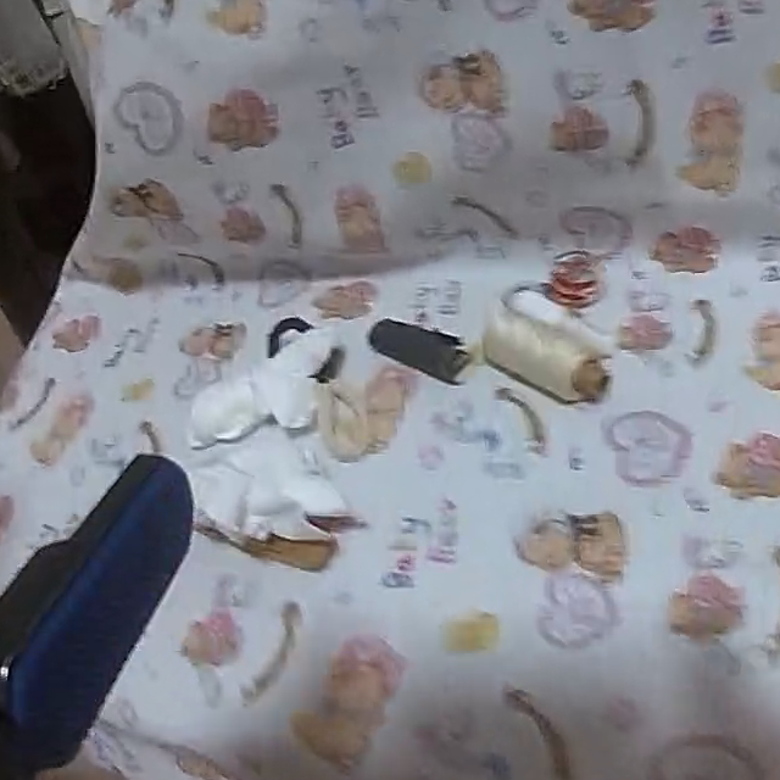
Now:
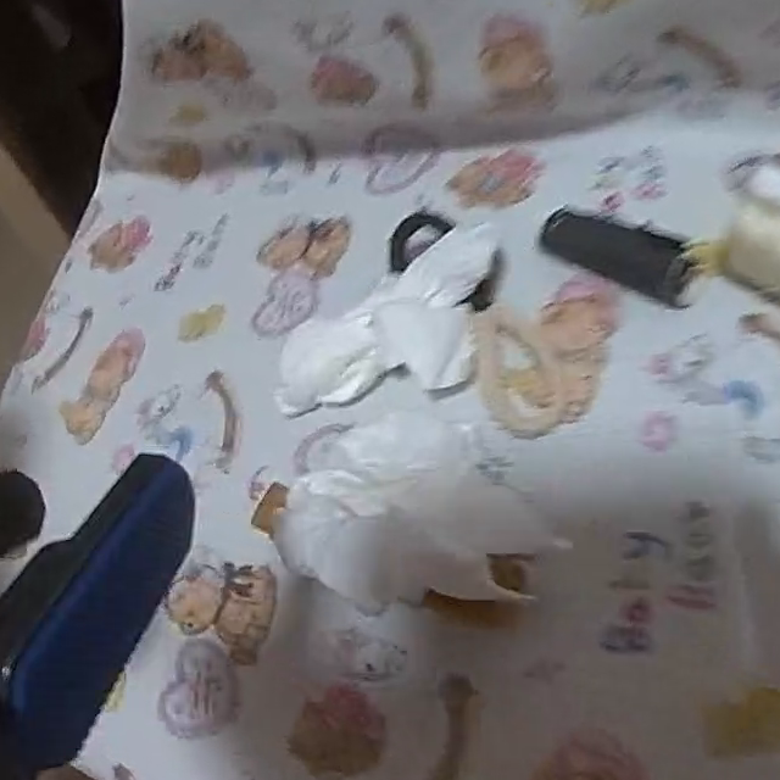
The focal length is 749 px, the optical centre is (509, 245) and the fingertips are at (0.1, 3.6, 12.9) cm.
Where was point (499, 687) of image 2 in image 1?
[314, 608]
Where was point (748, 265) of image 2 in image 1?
[497, 356]
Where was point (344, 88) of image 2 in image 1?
[244, 231]
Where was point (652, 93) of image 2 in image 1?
[456, 241]
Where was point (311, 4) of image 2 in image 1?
[223, 172]
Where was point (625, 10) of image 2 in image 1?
[427, 184]
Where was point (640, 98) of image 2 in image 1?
[448, 244]
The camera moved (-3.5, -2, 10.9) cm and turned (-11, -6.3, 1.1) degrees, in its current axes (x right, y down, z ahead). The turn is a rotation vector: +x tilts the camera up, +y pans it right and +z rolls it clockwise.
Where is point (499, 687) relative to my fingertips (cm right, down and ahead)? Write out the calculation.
Match in image 1: (314, 608)
Lens distortion: large, but it mostly cancels out here
Corrected for the turn = (314, 608) rotated by (11, 6.3, -1.1) degrees = (415, 441)
Disparity in y = 441 - 687 = -246 px
Pixels from centre = 441 - 245 = 196 px
Depth = (focal length * move down - pixels from centre * move ahead) / disparity = (749 * (-2) - 196 * 10.9) / (-246) = (-1498 - 2136.4) / (-246) = -3634.4 / (-246) = 14.8 cm
Right of the camera ~ -0.2 cm
Down from the camera ~ 10.0 cm
From the fingertips = (right, down, depth) - fingertips = (-0.2, 10.0, 14.8) - (0.1, 3.6, 12.9) = (-0.3, 6.4, 1.9) cm
Is that point where the fingertips would close? no
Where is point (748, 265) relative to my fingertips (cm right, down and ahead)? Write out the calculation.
Match in image 1: (497, 356)
Lens distortion: small
Corrected for the turn = (497, 356) rotated by (11, 6.3, -1.1) degrees = (580, 211)
Disparity in x = 580 - 748 = -168 px
Pixels from centre = 580 - 509 = 71 px
Depth = (focal length * move right - pixels from centre * move ahead) / disparity = (749 * (-3.5) - 71 * 10.9) / (-168) = (-2621.5 - 773.9) / (-168) = -3395.4 / (-168) = 20.2 cm
Right of the camera ~ 6.7 cm
Down from the camera ~ 0.6 cm
From the fingertips = (right, down, depth) - fingertips = (6.7, 0.6, 20.2) - (0.1, 3.6, 12.9) = (6.6, -3.0, 7.3) cm
Is that point where the fingertips would close? no
